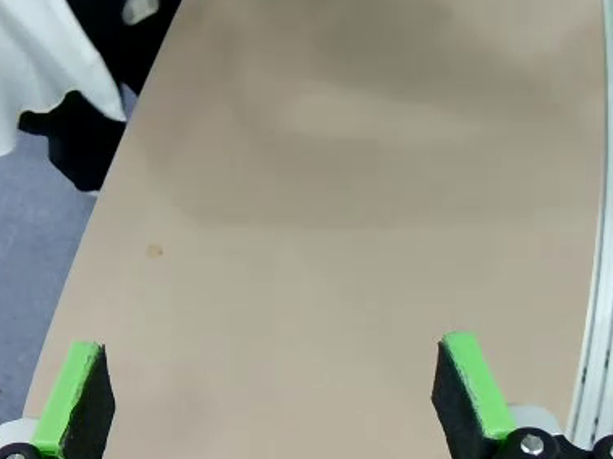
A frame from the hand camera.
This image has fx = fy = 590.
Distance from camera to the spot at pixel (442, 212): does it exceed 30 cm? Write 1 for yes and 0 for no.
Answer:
1
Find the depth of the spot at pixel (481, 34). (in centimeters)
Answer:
71.6 cm.
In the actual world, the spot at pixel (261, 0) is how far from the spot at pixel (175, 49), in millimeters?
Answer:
roughly 139 mm
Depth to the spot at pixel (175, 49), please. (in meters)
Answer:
About 0.772 m from the camera.
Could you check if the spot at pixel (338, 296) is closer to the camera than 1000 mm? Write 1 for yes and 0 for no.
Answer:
1
